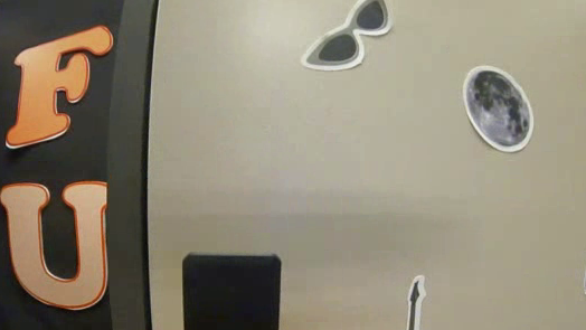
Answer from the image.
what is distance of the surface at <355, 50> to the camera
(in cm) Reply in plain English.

From the viewpoint of this photo, the surface at <355, 50> is 17.2 cm away.

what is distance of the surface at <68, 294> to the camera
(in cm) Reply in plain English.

From the viewpoint of this photo, the surface at <68, 294> is 59.5 cm away.

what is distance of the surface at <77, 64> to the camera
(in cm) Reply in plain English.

From the viewpoint of this photo, the surface at <77, 64> is 71.0 cm away.

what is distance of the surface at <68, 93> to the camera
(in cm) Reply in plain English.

From the viewpoint of this photo, the surface at <68, 93> is 69.0 cm away.

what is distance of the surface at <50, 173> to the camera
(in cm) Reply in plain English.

From the viewpoint of this photo, the surface at <50, 173> is 64.4 cm away.

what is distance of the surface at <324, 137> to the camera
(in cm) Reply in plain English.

From the viewpoint of this photo, the surface at <324, 137> is 16.3 cm away.

